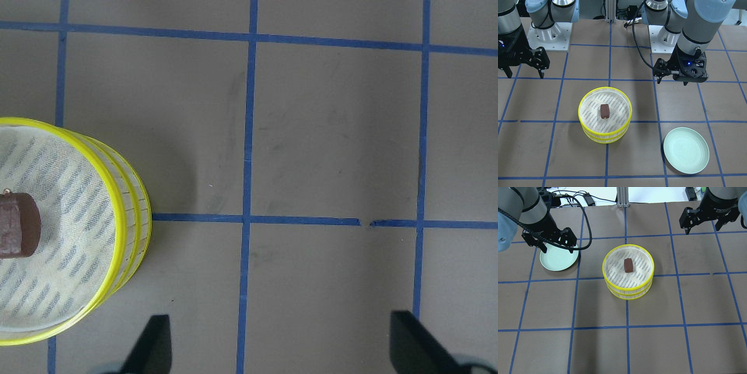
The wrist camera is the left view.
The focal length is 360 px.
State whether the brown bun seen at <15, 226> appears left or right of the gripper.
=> Left, no doubt.
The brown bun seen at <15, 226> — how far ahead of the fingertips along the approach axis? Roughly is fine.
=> 7 inches in the pointing direction.
